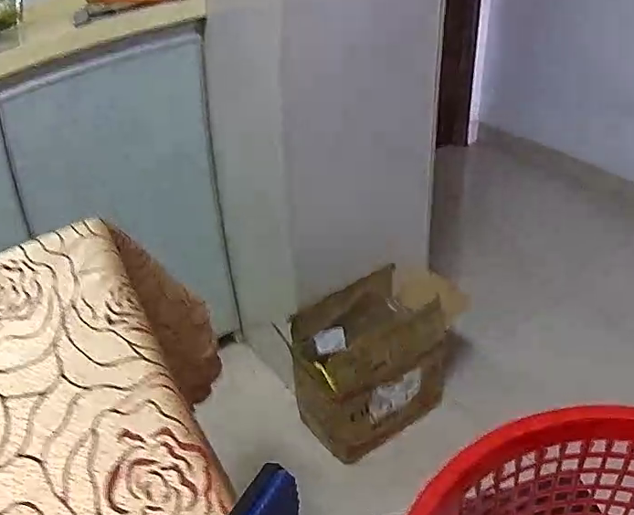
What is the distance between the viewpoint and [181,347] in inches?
21.96

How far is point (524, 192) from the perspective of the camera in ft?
6.370

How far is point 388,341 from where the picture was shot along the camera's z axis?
97.2 cm

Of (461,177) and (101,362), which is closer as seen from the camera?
(101,362)

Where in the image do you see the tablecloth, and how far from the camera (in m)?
(43, 362), 0.303 m

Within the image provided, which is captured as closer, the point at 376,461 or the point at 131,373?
the point at 131,373

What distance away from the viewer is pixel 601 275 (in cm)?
147.9

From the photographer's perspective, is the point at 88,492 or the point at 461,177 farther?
the point at 461,177

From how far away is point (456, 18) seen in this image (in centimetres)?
204.0

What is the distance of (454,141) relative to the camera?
7.676ft

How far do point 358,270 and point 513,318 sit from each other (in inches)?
19.96

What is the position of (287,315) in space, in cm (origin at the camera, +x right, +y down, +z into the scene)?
(-5.7, 10.8, 106.8)

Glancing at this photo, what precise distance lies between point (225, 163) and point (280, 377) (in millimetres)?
481

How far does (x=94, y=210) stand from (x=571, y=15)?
172.0 centimetres

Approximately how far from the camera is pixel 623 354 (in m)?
1.193

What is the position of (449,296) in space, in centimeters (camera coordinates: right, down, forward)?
(24.9, 7.2, 103.8)

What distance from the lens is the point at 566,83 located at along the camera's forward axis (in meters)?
1.914

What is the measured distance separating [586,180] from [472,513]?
1.992m
